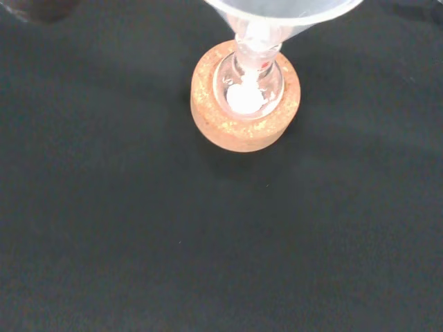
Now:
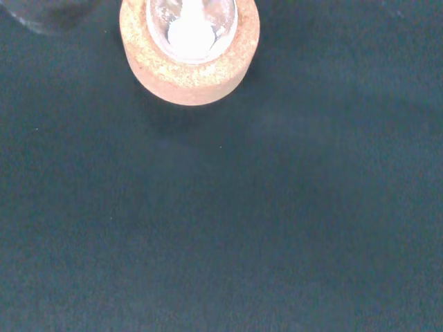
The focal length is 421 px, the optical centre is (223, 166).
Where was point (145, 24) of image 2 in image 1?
[211, 90]
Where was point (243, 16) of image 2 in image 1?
[288, 84]
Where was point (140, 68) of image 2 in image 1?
[207, 123]
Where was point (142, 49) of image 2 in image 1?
[209, 109]
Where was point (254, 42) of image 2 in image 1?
[296, 104]
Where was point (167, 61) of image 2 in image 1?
[228, 118]
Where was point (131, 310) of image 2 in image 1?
[196, 320]
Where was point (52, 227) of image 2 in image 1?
[133, 249]
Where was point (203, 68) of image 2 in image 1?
[256, 124]
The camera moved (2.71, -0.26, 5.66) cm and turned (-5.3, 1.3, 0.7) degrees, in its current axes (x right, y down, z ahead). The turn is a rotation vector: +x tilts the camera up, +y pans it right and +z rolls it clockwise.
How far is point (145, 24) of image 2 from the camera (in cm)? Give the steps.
Same point in image 1: (211, 90)
Lens distortion: small
With the camera's turn undone = (211, 90) rotated by (5.3, -1.3, -0.7) degrees = (200, 49)
Disparity in x = 200 - 145 = 55 px
Pixels from centre = 200 - 223 = -23 px
Depth = (focal length · move right - pixels from centre · move ahead) / disparity = (421 · 2.71 - (-23) · 5.66) / 55 = (1140.91 - (-130.18)) / 55 = 1271.09 / 55 = 23.1 cm
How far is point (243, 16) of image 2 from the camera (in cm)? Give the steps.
Same point in image 1: (288, 84)
Lens distortion: small
With the camera's turn undone = (288, 84) rotated by (5.3, -1.3, -0.7) degrees = (278, 42)
Disparity in x = 278 - 243 = 35 px
Pixels from centre = 278 - 223 = 55 px
Depth = (focal length · move right - pixels from centre · move ahead) / disparity = (421 · 2.71 - 55 · 5.66) / 35 = (1140.91 - 311.3) / 35 = 829.61 / 35 = 23.7 cm
